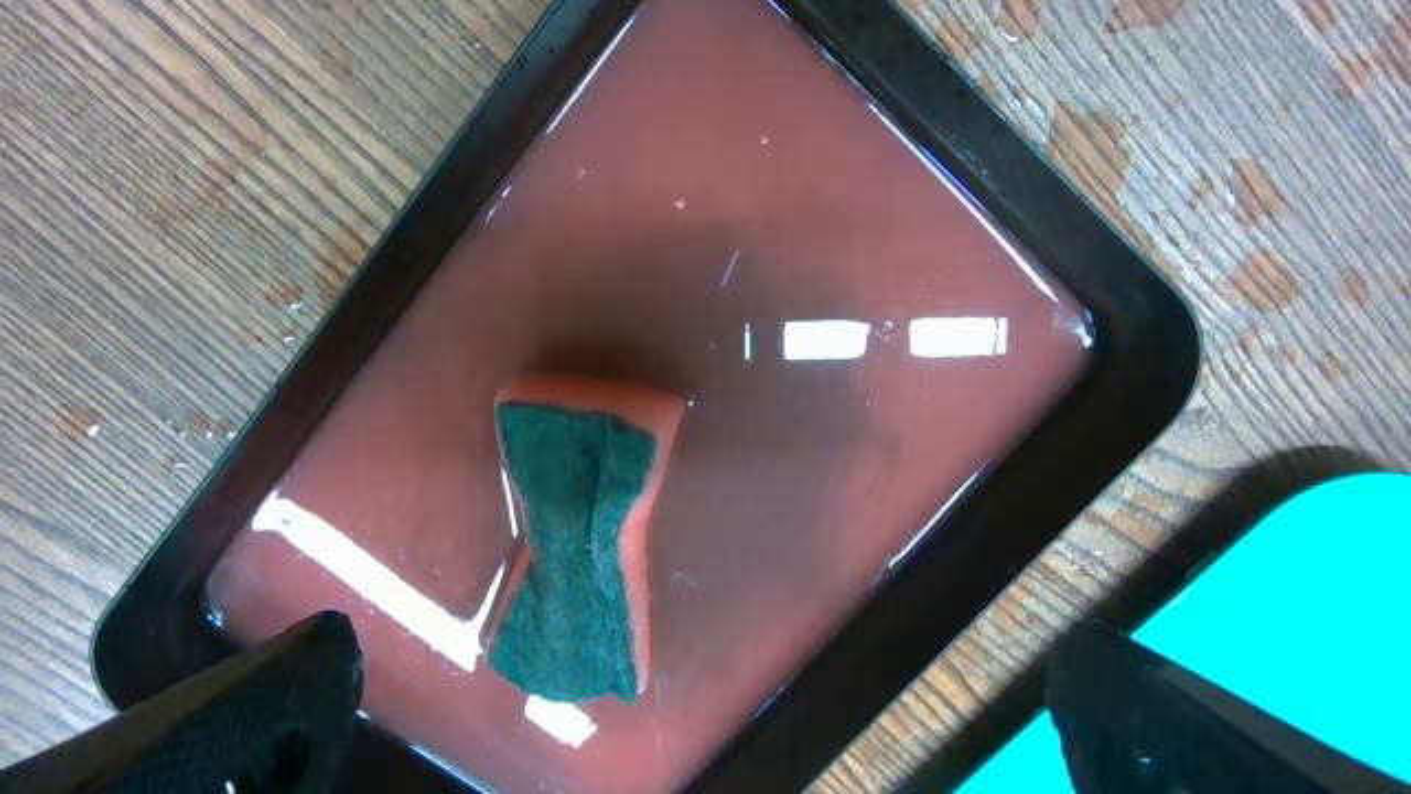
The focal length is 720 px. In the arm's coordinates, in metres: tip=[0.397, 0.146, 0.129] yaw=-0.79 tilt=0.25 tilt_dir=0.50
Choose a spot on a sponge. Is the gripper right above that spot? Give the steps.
Sponge: at (585, 428)
Going straight down, the gripper lands at: (677, 419)
Offset right in the image ≈ -0.025 m
Offset up in the image ≈ 0.003 m
Image right, in the arm's axes = (cos(yaw), sin(yaw)) = (cos(-0.79), sin(-0.79)) = (0.704, -0.710)
Image up, in the arm's axes = (-sin(yaw), cos(yaw)) = (0.710, 0.704)
Move = offset right × image right + offset up × image up = -0.025 × (0.704, -0.710) + 0.003 × (0.710, 0.704) = (-0.015, 0.020) m
Goal = tip + move = (0.397, 0.146) + (-0.015, 0.020) = (0.382, 0.166) m
Distance to move = √((-0.015)² + 0.020²) = 0.025 m
Lined up (within 0.02 m)? 0.025 ≥ 0.02, so no
